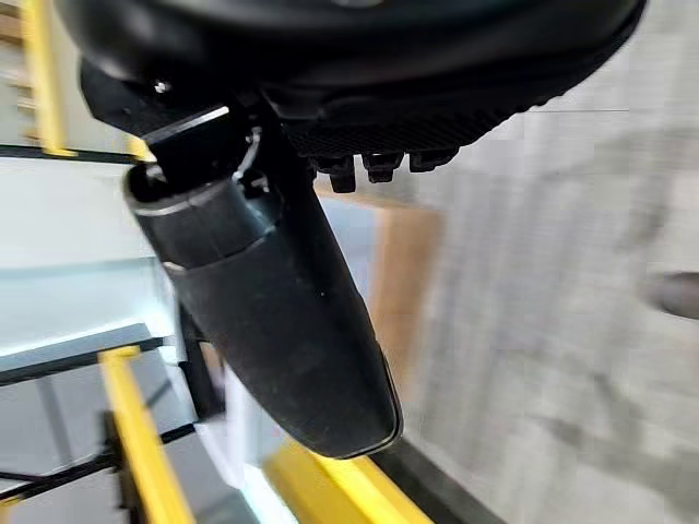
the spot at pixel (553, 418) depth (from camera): 0.655 metres
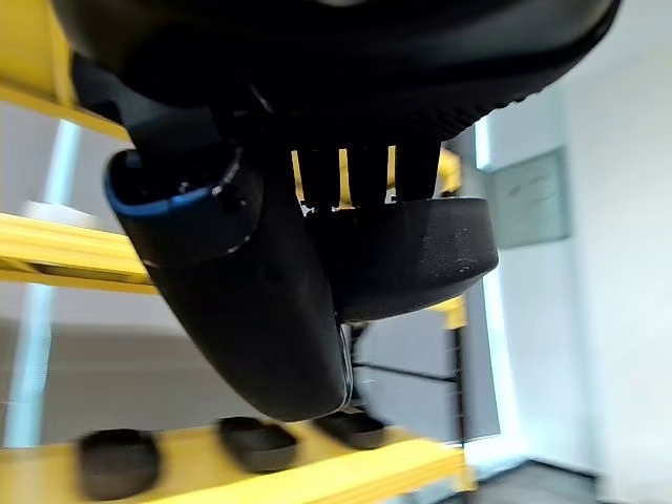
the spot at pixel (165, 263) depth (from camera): 0.062 metres
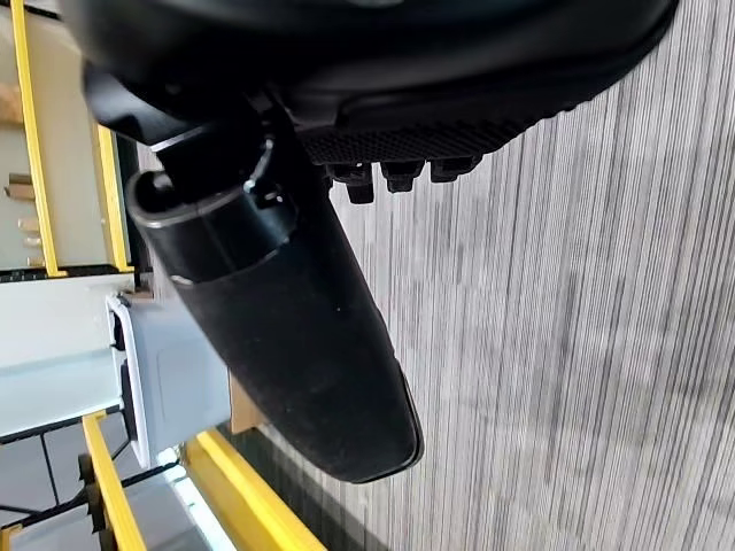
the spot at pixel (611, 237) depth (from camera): 0.562 metres
